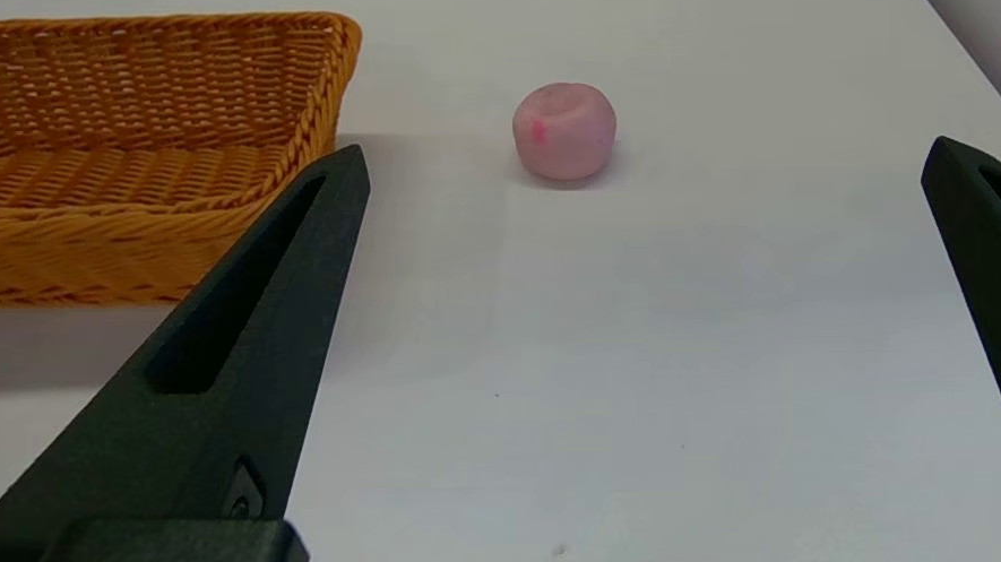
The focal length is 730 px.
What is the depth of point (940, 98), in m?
0.496
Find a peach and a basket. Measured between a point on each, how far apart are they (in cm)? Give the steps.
Peach: at (564, 132), depth ≈ 40.1 cm
Basket: at (79, 121), depth ≈ 45.4 cm
Gap across the image ≈ 30.5 cm
Depth gap = 45.4 - 40.1 = 5.3 cm
Total distance = √(gap across the image² + depth gap²) = √(30.5² + 5.3²) = 31.0 cm
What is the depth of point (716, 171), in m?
0.440
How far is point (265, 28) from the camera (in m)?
0.423
